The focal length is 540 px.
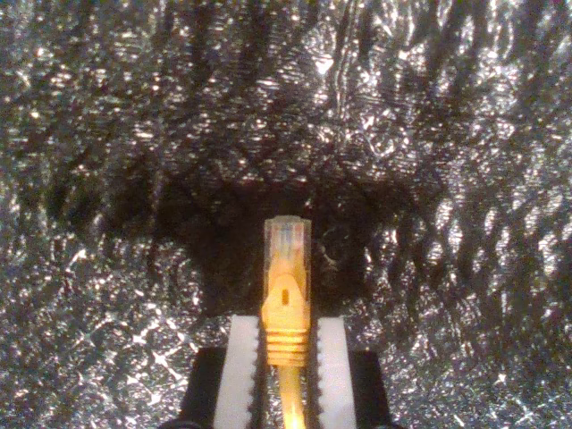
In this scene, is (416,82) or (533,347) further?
(533,347)

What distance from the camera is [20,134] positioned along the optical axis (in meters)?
0.123

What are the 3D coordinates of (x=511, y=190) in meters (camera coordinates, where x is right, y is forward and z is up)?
(0.057, 0.143, 0.006)

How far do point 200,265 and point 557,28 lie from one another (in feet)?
0.343

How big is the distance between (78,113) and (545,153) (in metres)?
0.115

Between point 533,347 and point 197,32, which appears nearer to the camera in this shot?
point 197,32

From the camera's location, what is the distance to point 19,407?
0.143 m

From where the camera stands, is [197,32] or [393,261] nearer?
[197,32]

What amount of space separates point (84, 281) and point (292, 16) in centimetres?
8.1

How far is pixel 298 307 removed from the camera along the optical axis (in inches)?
5.22

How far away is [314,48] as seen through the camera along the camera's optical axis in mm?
125

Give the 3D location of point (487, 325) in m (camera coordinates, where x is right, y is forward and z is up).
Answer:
(0.055, 0.156, -0.032)

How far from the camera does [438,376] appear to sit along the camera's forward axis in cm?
15.9

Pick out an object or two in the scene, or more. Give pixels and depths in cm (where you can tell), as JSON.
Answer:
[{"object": "thin yellow-orange network cable", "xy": [286, 308]}, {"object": "crinkled black bubble-wrap mat", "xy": [447, 134], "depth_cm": 13.6}]

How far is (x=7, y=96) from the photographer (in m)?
0.120

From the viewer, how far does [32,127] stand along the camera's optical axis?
0.123 meters

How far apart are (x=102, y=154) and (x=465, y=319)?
0.106m

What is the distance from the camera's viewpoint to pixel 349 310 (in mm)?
148
